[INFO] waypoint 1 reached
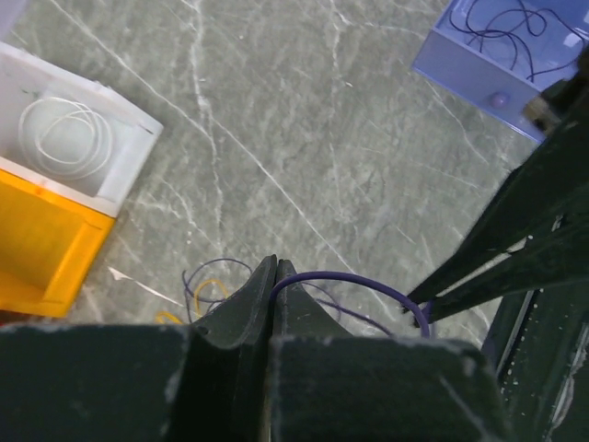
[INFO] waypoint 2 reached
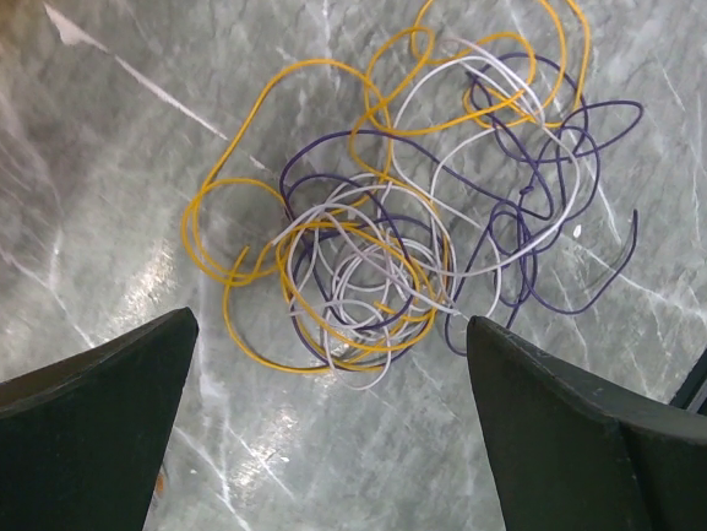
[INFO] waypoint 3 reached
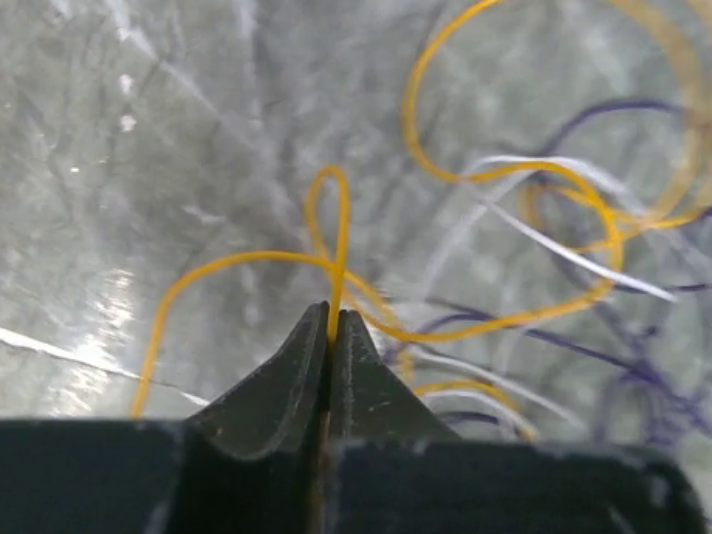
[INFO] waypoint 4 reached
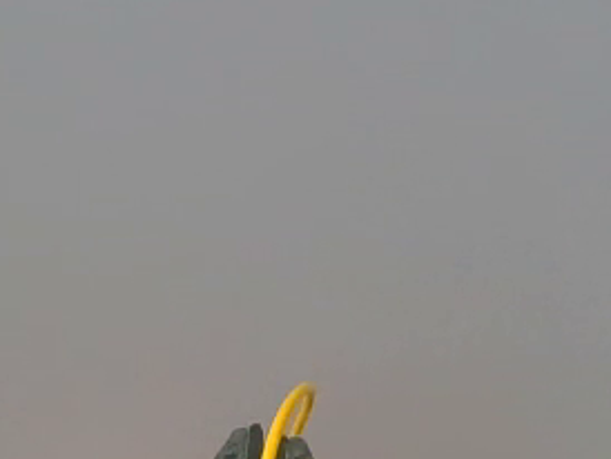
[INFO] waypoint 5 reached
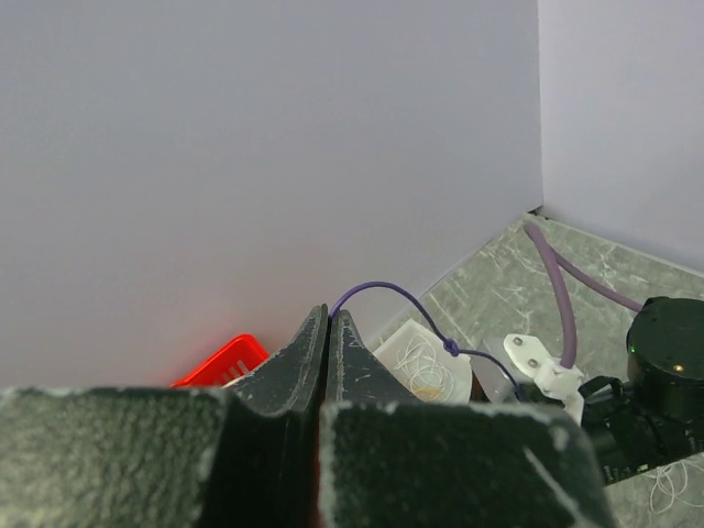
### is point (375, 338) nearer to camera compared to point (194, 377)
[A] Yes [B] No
B

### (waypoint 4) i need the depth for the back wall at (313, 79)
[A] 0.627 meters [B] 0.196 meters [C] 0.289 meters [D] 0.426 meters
C

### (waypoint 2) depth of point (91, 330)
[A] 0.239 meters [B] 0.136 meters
A

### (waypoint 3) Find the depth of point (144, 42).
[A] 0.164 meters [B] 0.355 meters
A

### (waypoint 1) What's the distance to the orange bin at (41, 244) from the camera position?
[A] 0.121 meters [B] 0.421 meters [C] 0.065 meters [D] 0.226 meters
B

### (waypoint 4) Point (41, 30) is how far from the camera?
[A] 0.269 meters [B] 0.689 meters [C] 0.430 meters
A

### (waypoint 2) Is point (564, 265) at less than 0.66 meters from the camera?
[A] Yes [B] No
A

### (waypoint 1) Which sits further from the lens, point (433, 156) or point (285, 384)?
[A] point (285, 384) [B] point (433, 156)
B

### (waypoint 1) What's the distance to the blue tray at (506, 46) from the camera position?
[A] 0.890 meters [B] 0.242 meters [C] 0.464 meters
C

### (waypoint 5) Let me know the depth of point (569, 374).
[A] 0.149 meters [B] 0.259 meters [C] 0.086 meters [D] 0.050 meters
B

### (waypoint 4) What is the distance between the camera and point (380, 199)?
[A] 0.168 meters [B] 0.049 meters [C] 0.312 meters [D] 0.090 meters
C

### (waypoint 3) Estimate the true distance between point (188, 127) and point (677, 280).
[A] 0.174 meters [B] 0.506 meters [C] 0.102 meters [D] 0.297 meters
A

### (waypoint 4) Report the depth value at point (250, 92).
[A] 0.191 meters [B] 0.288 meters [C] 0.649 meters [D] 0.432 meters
B

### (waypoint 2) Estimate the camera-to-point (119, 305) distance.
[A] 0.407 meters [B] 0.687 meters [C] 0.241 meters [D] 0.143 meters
C

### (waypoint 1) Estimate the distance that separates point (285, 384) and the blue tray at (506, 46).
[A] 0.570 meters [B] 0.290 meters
A

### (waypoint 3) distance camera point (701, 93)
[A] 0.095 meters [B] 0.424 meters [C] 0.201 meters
C

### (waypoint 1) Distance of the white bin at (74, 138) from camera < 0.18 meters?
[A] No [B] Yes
A

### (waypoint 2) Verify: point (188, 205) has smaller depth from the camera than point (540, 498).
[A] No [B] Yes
A

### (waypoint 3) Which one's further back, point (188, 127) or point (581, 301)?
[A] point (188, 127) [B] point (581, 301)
B

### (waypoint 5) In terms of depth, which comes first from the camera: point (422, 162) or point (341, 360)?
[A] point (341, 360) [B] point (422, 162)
A

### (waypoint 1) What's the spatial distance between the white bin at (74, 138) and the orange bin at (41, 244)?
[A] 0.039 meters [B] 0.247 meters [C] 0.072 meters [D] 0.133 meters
D

